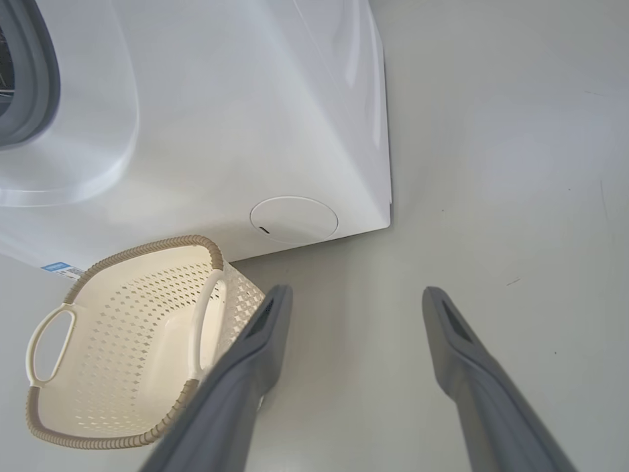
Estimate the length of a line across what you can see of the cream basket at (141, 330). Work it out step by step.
Real span ≈ 28.3 cm
Endpoints: (48, 441), (214, 245)
Span in the image = √((214 − 48)² + (441 − 245)²) = 257 px
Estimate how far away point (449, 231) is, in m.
0.38
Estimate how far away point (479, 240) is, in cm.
35.9
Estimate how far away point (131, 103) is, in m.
0.25
